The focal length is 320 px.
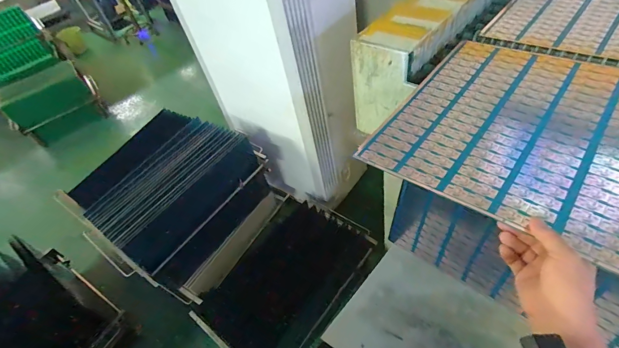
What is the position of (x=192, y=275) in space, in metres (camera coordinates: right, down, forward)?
(-0.453, 0.394, 1.244)

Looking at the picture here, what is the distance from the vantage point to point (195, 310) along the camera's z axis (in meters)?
1.232

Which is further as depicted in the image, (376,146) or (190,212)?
(190,212)

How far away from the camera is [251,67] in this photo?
144.0 centimetres

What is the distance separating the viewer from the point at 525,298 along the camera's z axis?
387mm

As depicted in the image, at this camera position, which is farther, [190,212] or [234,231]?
[234,231]

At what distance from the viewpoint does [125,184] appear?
3.960ft

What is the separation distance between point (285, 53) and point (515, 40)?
24.77 inches

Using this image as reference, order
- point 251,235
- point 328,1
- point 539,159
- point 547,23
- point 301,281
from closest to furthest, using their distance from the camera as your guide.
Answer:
point 539,159, point 547,23, point 328,1, point 301,281, point 251,235

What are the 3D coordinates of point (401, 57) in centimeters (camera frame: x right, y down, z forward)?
(19.1, -24.1, 66.7)

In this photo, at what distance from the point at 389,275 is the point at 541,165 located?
0.535 metres

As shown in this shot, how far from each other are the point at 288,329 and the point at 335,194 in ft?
2.102

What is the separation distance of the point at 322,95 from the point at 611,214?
92.9cm

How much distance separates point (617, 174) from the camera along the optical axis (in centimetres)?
45.7

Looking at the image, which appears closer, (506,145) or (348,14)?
(506,145)

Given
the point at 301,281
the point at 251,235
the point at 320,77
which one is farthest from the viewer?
the point at 251,235

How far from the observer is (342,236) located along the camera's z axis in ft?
4.404

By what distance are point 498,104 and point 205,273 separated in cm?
114.2

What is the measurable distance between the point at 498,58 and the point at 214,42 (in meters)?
1.062

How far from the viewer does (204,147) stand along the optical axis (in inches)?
49.92

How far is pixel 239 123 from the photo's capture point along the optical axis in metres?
1.579

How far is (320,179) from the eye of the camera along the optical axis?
146.0cm

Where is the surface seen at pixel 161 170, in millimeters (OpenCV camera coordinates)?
(-561, -14, 1221)
